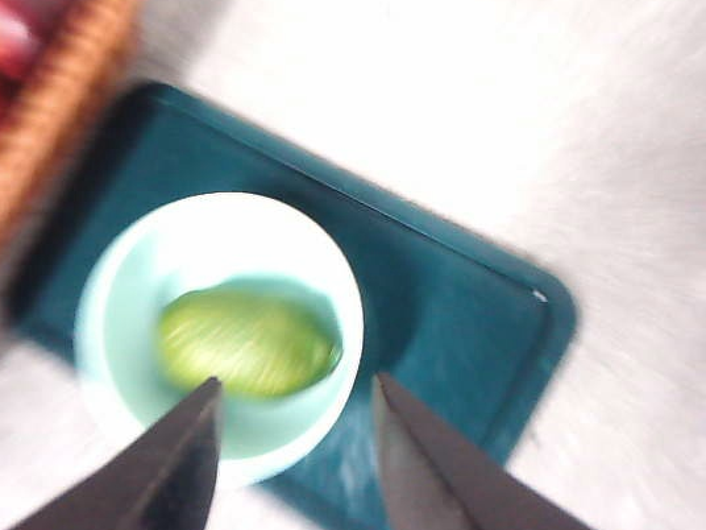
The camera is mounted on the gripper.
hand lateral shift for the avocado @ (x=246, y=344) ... left 2 cm
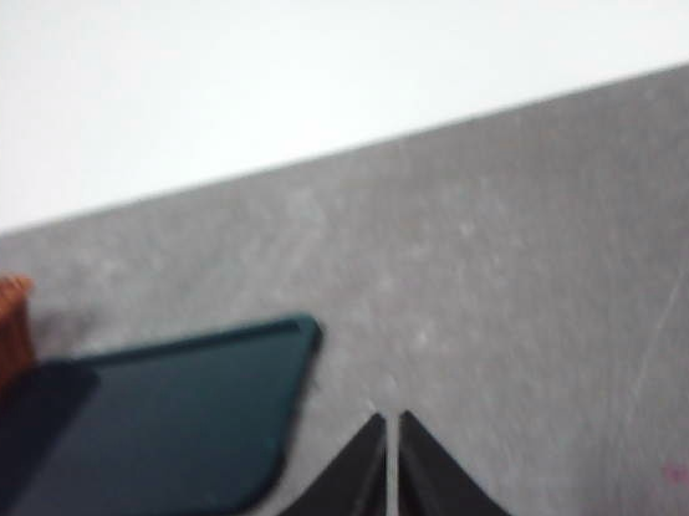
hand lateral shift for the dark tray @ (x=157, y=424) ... left 15 cm
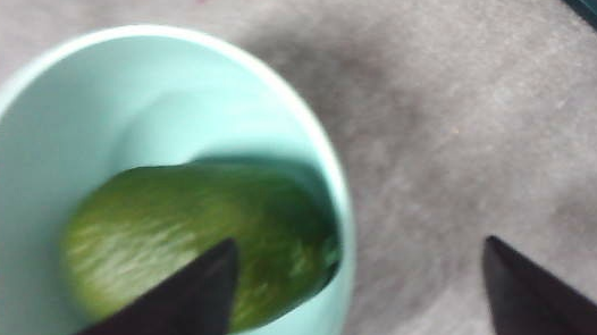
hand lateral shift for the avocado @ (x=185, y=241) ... left 5 cm
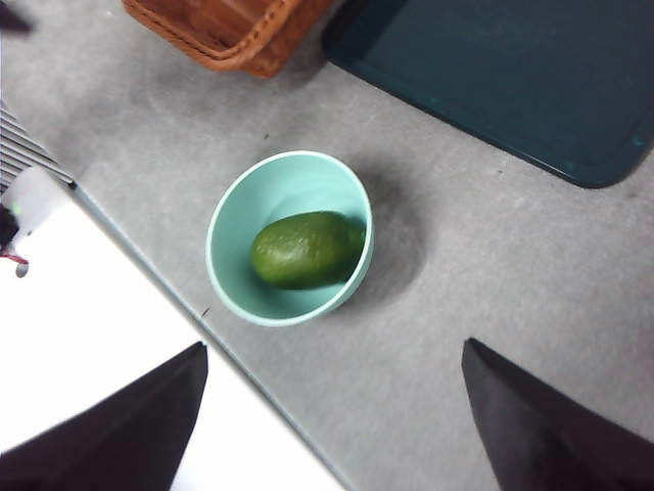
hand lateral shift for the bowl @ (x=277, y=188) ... left 4 cm
